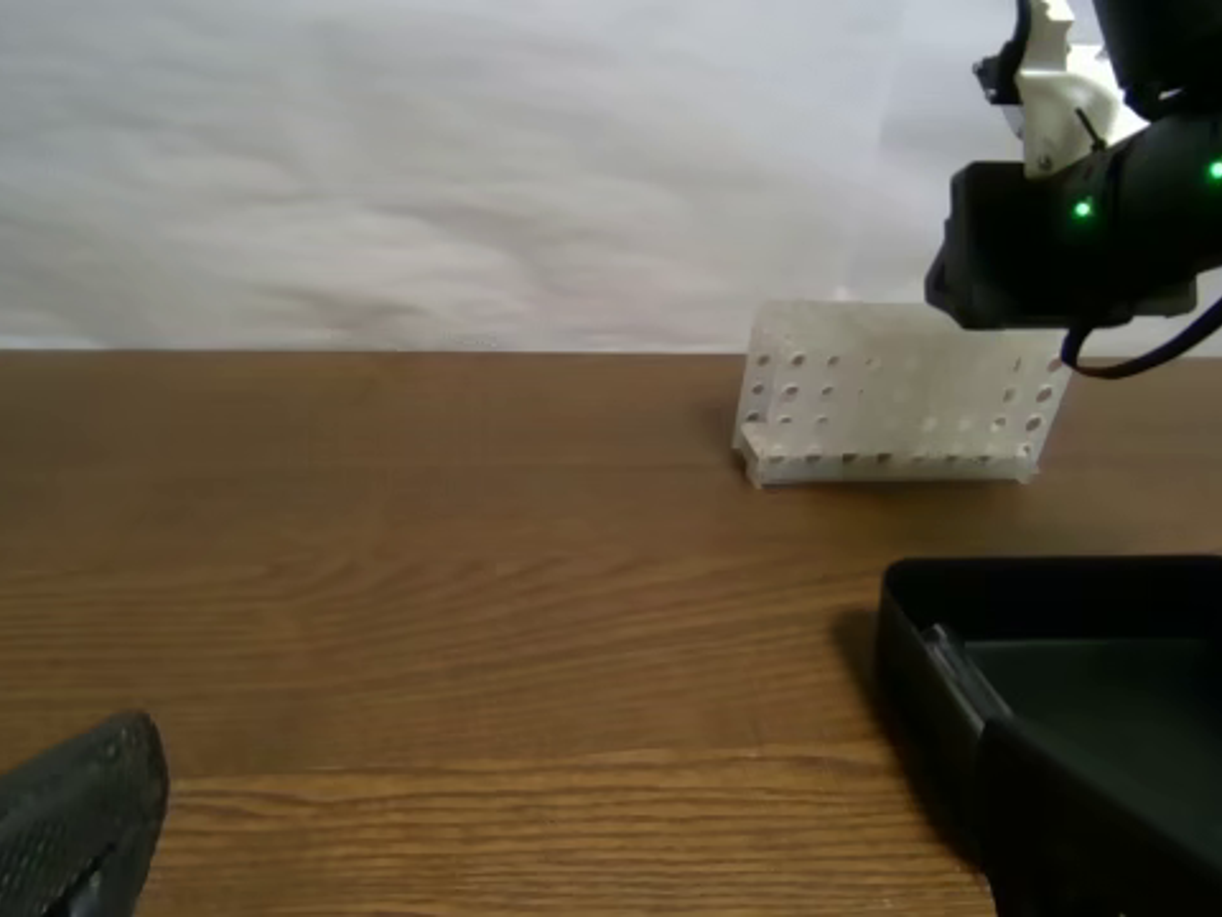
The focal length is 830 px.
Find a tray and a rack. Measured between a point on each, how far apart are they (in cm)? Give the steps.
Tray: at (1141, 701), depth ≈ 34.3 cm
Rack: at (899, 406), depth ≈ 47.1 cm
Gap in the image plane ≈ 14.2 cm
Depth gap = 47.1 - 34.3 = 12.8 cm
Distance = sqrt(gap in the image plane^2 + depth gap^2) = sqrt(14.2^2 + 12.8^2) = 19.1 cm
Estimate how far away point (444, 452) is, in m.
0.495
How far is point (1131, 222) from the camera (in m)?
0.285
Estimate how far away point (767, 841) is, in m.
0.280
